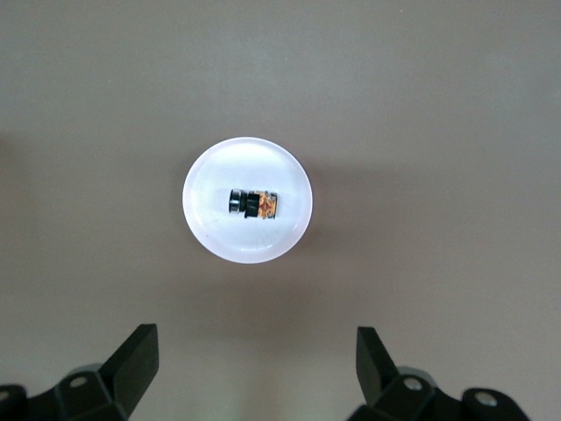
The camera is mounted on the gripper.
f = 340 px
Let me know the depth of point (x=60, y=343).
56.2 cm

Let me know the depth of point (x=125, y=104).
46.5 cm

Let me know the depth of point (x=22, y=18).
43.7 cm

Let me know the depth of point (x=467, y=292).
53.9 cm

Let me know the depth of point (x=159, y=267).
52.8 cm

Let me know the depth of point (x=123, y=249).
52.0 cm

